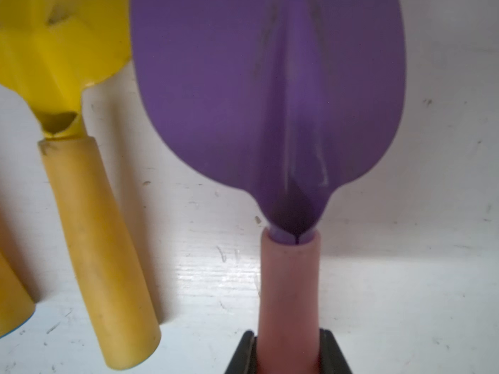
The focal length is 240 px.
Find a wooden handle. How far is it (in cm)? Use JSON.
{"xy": [105, 260], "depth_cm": 9.8}
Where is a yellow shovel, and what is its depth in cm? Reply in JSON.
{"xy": [53, 43], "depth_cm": 7.7}
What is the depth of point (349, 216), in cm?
12.1
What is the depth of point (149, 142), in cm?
10.9
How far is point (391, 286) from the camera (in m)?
0.13
